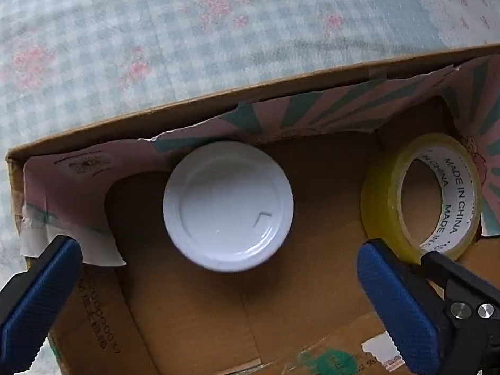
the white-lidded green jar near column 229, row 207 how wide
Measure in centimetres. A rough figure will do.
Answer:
Approximately 7 cm
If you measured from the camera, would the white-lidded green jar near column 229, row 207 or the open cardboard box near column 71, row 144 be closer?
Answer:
The open cardboard box
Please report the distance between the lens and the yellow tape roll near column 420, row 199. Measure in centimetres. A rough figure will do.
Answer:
Approximately 22 cm
